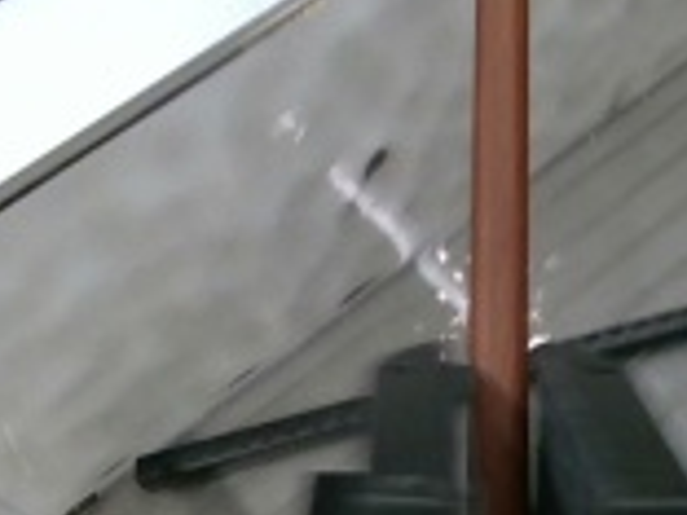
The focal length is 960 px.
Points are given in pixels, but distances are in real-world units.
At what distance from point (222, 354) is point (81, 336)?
3.3 centimetres

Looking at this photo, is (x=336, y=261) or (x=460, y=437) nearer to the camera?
(x=460, y=437)

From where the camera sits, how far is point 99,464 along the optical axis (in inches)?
7.37

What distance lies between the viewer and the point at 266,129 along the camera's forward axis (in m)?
0.16

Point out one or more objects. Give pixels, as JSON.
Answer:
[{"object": "brown chopstick", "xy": [508, 85]}]

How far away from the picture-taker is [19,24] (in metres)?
0.28

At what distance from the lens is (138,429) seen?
0.19m

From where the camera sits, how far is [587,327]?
18.8 cm

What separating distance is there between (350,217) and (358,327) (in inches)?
1.02

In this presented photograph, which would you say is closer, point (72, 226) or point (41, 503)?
point (72, 226)

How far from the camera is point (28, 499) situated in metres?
0.18

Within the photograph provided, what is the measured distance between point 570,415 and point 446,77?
106 mm

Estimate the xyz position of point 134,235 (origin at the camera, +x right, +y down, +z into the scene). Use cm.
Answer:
(-3.4, -0.3, 15.9)

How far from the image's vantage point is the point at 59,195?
0.14 m

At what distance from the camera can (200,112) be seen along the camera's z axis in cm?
15.1

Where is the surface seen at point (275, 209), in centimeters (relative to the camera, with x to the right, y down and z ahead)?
(-1.2, -0.8, 17.4)

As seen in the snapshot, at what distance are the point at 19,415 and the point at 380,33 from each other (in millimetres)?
90
